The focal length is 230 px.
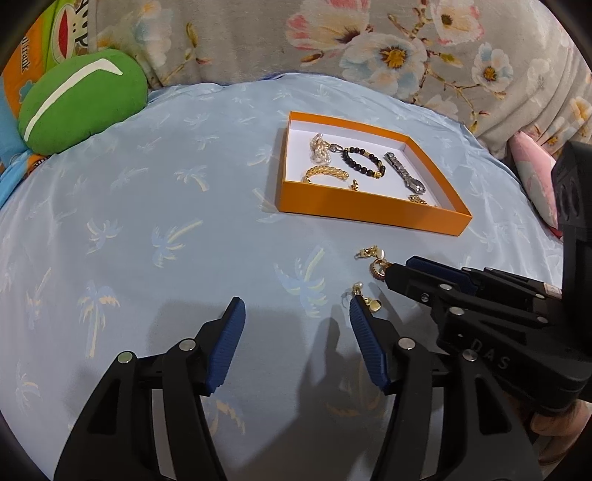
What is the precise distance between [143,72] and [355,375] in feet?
2.275

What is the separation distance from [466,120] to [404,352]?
0.751 metres

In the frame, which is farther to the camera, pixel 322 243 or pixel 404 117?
pixel 404 117

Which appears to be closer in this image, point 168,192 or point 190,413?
point 190,413

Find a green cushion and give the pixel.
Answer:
(81, 100)

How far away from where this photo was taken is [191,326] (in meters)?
0.118

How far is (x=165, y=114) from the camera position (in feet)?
1.067

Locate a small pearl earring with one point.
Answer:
(375, 305)

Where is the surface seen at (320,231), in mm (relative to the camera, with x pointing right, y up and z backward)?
(20, 7, -187)

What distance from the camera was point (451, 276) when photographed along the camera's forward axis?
0.128 metres

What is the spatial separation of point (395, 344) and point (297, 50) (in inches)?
22.48

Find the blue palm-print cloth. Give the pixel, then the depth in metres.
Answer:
(167,222), 0.169 metres

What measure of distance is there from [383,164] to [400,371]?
0.963ft

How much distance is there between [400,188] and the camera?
0.852ft

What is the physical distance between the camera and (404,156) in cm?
33.1

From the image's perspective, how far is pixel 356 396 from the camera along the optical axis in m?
0.103

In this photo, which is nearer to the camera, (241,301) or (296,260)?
(241,301)

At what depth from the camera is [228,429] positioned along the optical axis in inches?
3.25

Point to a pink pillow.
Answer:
[537, 178]

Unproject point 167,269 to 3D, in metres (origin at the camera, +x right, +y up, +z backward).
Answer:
(-0.090, -0.020, -0.140)

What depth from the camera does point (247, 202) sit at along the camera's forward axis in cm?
19.8
